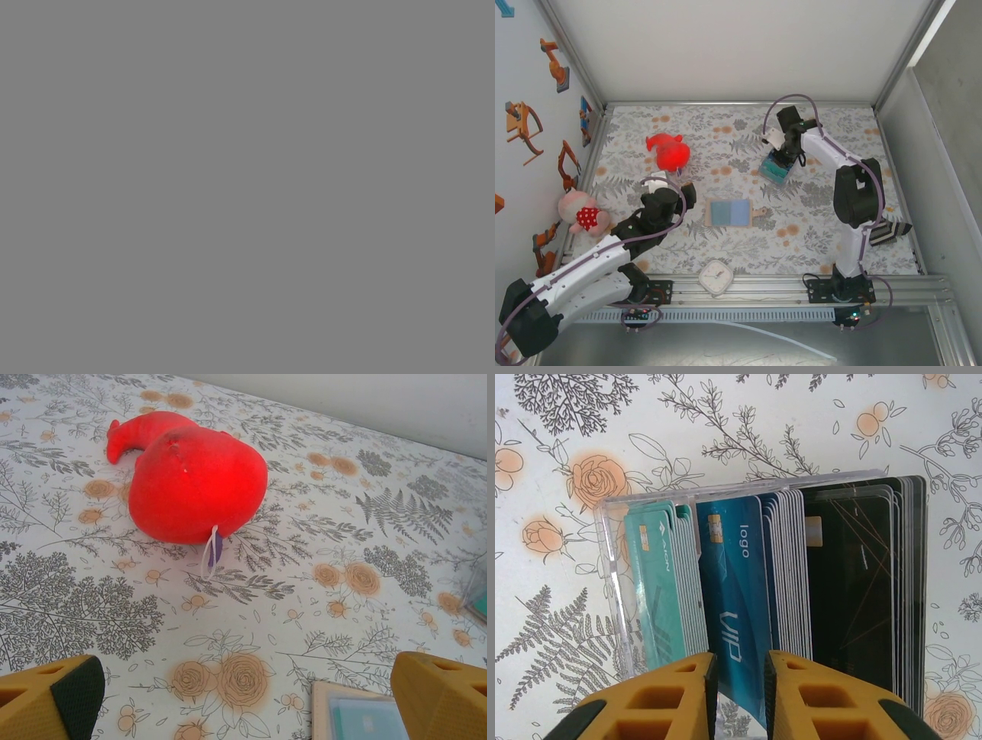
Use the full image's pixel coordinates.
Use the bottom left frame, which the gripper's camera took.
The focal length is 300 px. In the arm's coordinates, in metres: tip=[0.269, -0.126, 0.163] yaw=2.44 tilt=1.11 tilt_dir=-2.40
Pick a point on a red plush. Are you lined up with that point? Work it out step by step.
Red plush: pixel (190, 473)
Spot straight below the gripper: (197, 734)
Offset right in the picture ~ -0.028 m
Offset up in the picture ~ 0.161 m
Picture right, in the arm's axes = (cos(yaw), sin(yaw)) = (cos(2.44), sin(2.44)) = (-0.764, 0.645)
Picture up, in the arm's axes = (-sin(yaw), cos(yaw)) = (-0.645, -0.764)
Move = offset right * picture right + offset up * picture up = -0.028 * (-0.764, 0.645) + 0.161 * (-0.645, -0.764) = (-0.082, -0.141) m
Goal = tip + move = (0.269, -0.126) + (-0.082, -0.141) = (0.187, -0.267) m
Length of the move = sqrt((-0.082)**2 + (-0.141)**2) = 0.163 m
Lined up (within 0.02 m)? 0.163 >= 0.02, so no
